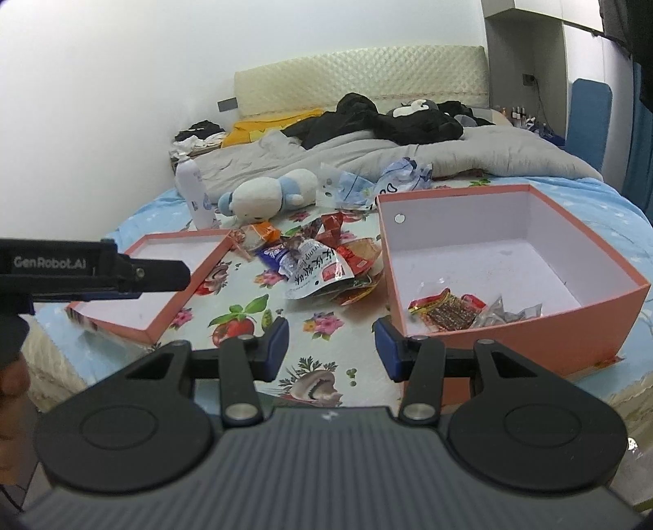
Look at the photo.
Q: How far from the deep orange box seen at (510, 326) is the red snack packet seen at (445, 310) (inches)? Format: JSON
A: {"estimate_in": 7.3}
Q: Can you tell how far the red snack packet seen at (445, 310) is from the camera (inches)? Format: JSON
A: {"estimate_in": 15.6}
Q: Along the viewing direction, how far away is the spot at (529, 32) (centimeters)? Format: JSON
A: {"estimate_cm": 136.3}
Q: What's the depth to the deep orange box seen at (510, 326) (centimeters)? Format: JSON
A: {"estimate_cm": 21.3}
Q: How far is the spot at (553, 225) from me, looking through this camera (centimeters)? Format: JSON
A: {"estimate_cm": 41.7}
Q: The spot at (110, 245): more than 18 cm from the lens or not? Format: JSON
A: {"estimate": false}
